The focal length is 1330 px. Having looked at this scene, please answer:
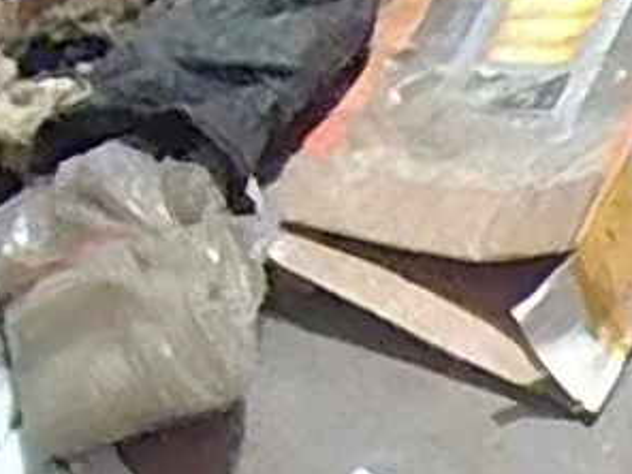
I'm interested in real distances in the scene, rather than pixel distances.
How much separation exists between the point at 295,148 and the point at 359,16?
154mm

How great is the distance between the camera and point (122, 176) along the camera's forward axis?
3.362 ft

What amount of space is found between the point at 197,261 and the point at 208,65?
196mm

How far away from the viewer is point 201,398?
93.7 centimetres

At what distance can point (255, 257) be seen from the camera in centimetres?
101.2

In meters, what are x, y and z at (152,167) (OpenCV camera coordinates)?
(-0.124, -0.052, 1.020)

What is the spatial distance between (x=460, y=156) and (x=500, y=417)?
0.772ft

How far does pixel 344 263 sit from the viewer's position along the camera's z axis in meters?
1.065

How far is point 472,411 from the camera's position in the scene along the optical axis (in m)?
1.010

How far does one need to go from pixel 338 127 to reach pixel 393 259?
0.146 metres

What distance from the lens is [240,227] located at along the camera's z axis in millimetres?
1041

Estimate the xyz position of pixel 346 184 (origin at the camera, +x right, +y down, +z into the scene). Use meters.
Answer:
(0.026, -0.043, 1.113)

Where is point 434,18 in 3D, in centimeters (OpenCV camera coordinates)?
(11.1, -20.4, 126.6)

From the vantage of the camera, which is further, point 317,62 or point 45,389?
point 317,62

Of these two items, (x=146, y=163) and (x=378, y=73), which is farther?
(x=378, y=73)

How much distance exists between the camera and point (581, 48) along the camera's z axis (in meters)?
1.164

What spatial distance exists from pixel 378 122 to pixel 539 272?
259mm

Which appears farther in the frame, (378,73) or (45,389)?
(378,73)

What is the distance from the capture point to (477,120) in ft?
3.808

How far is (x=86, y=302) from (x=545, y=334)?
1.101 ft

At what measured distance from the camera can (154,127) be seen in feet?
3.374
